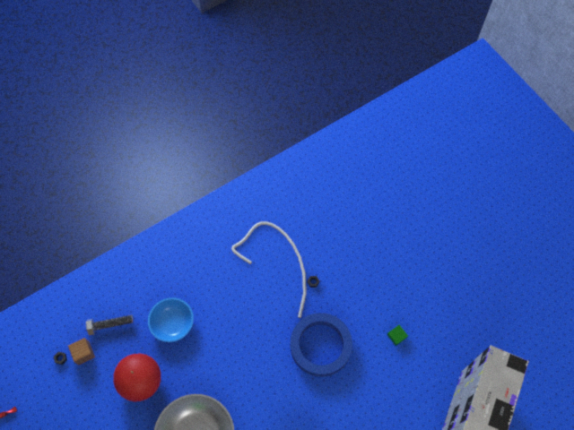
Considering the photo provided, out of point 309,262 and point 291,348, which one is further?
point 309,262

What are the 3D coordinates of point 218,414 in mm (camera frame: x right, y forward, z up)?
(-113, 1131, -329)

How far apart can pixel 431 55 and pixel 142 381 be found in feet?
5.005

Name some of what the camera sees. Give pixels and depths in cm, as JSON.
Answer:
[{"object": "bowl", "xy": [170, 320], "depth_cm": 120.8}]

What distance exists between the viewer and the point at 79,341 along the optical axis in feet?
3.824

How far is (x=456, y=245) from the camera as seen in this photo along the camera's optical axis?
4.160 feet

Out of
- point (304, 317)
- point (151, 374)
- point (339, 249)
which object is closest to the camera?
point (151, 374)

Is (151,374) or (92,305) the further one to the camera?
(92,305)

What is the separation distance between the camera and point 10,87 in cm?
216.8

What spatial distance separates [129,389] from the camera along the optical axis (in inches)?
43.26

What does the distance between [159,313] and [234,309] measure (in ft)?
0.434

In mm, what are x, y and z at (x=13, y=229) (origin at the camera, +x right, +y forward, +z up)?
(-784, 1965, -42)

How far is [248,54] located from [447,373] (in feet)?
4.492

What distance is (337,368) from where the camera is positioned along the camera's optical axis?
3.777ft

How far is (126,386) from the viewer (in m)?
1.100

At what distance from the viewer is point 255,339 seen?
1.197m

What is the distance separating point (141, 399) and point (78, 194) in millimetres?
1032

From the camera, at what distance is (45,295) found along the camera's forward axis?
4.042 feet
